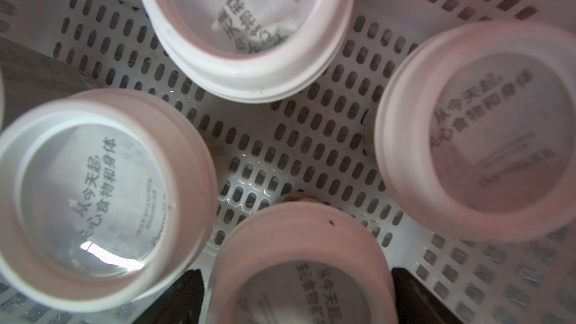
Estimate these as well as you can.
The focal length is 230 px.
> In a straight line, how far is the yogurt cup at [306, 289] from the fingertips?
1.6 centimeters
